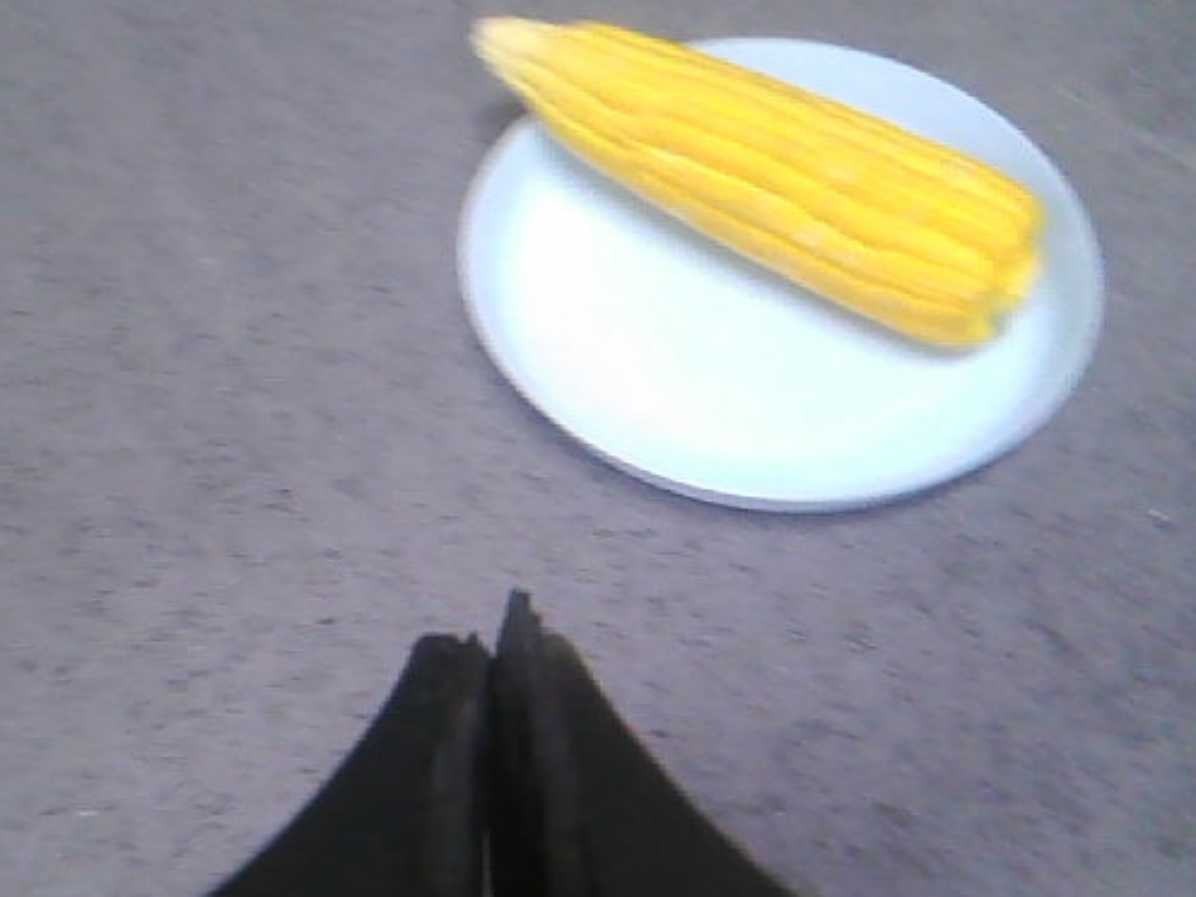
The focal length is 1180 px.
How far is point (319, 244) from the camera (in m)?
0.40
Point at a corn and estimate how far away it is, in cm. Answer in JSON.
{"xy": [864, 210], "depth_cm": 32.6}
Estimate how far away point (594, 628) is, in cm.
31.0
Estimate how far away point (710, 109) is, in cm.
34.4
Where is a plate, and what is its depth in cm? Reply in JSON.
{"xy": [714, 379], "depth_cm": 34.9}
